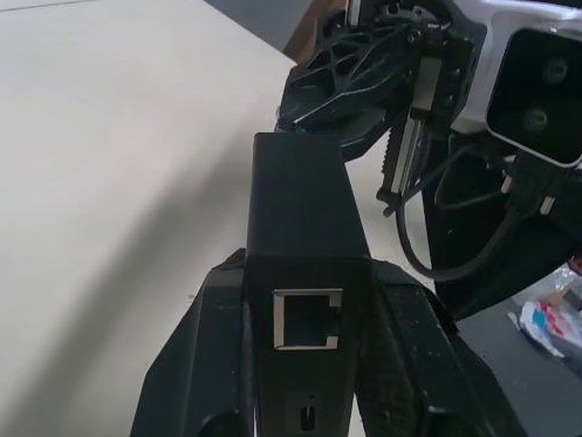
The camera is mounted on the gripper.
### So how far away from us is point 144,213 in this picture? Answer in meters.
0.244

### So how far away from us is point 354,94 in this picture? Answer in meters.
0.146

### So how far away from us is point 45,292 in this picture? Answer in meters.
0.178

